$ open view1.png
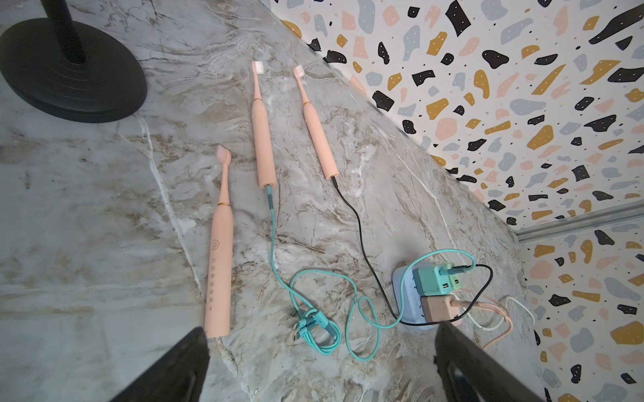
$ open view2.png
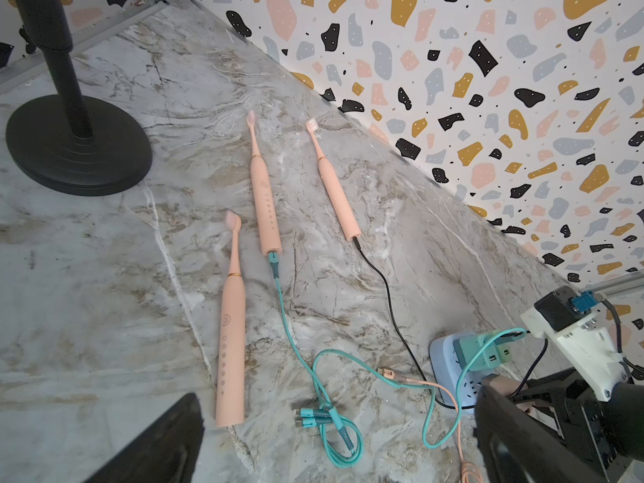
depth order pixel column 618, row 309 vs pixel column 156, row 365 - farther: pixel column 618, row 309
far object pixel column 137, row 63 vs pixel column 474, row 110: pixel column 474, row 110
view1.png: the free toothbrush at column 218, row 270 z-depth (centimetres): 24.4
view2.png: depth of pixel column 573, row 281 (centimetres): 72.6
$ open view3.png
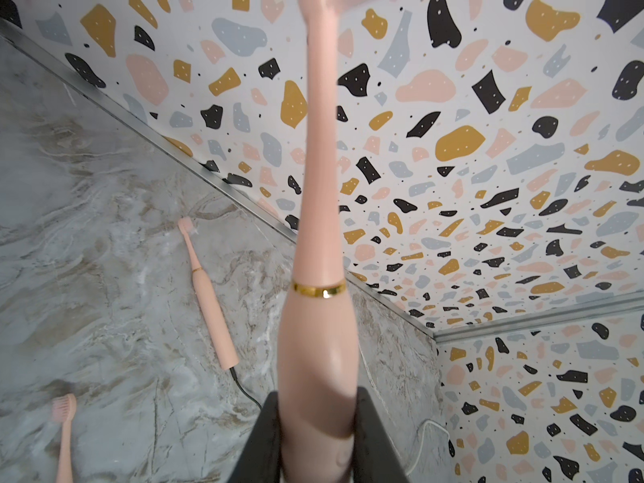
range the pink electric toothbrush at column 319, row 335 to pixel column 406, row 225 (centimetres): 53.7
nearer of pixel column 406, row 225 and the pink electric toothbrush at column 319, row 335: pink electric toothbrush at column 319, row 335
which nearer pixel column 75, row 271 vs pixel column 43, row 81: pixel column 75, row 271
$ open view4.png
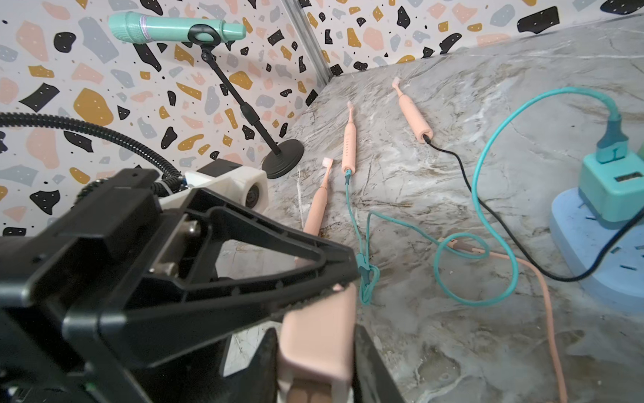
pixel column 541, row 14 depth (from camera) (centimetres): 44.1
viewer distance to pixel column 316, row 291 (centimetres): 9.0
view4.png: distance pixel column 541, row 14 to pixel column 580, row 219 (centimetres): 42.7
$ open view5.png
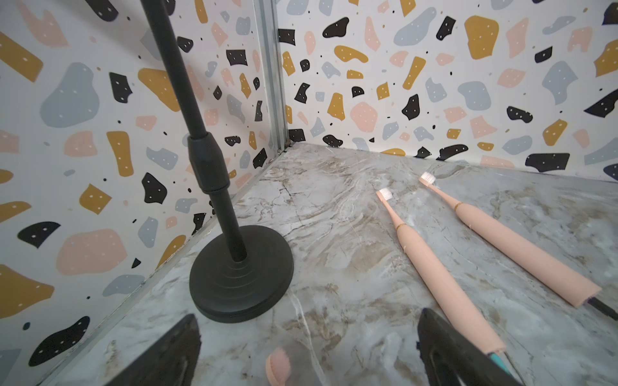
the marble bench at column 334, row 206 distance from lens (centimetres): 33.0
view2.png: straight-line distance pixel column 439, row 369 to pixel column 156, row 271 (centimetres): 37.3
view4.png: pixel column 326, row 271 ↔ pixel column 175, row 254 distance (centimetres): 5.5
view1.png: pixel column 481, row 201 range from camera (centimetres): 72.5
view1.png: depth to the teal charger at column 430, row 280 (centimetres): 35.1
